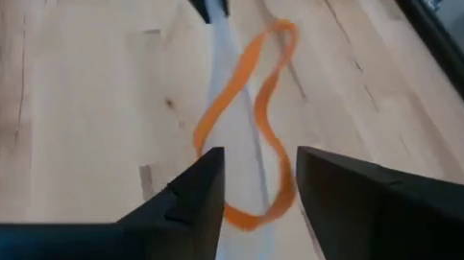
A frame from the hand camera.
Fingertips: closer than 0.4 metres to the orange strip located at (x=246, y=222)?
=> Yes
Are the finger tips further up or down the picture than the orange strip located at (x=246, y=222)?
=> Up
